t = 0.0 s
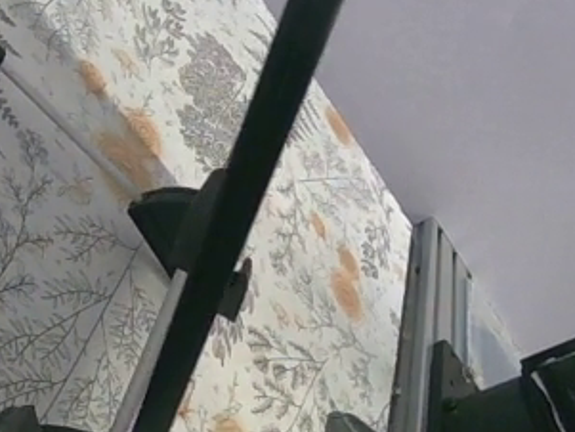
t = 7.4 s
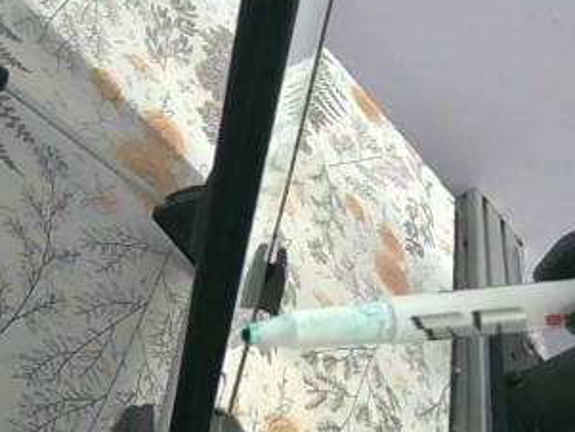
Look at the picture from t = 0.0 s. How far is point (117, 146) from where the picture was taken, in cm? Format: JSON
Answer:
{"result_cm": 41.3}
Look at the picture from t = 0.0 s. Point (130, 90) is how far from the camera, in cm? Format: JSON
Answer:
{"result_cm": 45.2}
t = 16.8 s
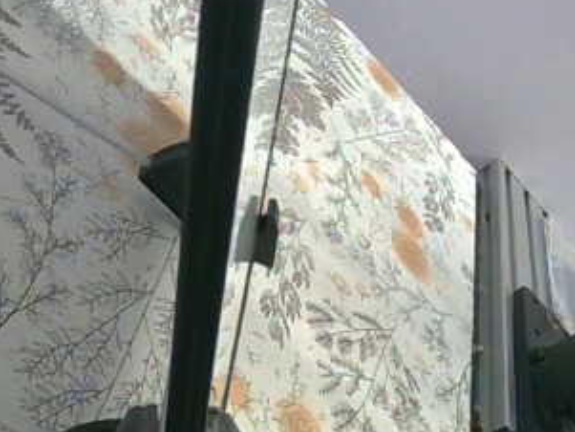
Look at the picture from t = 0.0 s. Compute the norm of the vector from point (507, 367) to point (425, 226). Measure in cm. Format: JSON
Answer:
{"result_cm": 16.3}
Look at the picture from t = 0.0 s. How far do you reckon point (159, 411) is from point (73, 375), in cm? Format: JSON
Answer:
{"result_cm": 19.1}
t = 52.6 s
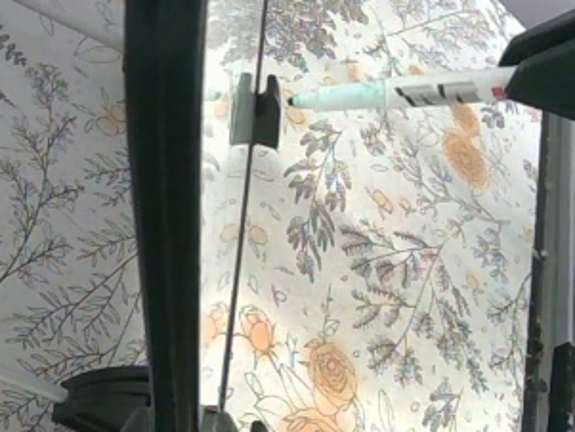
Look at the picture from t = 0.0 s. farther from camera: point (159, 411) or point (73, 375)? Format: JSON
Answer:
{"result": "point (73, 375)"}
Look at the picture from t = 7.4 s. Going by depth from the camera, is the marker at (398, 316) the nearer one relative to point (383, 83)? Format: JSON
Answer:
{"result": true}
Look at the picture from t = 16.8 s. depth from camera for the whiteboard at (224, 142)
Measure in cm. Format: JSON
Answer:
{"result_cm": 9.0}
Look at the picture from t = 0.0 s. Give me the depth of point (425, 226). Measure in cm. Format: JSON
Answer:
{"result_cm": 84.9}
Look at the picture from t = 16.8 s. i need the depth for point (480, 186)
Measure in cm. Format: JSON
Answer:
{"result_cm": 77.0}
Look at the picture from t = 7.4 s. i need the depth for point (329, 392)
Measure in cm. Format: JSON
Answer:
{"result_cm": 41.2}
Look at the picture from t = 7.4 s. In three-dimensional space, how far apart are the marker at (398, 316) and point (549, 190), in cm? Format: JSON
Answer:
{"result_cm": 71.1}
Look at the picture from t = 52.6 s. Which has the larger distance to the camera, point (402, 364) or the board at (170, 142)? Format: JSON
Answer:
{"result": "point (402, 364)"}
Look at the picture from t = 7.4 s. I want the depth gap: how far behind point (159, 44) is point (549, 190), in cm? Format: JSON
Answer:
{"result_cm": 34.6}
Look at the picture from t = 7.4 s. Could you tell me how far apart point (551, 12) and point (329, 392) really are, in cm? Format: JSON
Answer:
{"result_cm": 48.2}
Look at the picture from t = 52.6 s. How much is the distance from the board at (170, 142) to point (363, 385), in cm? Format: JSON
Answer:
{"result_cm": 28.7}
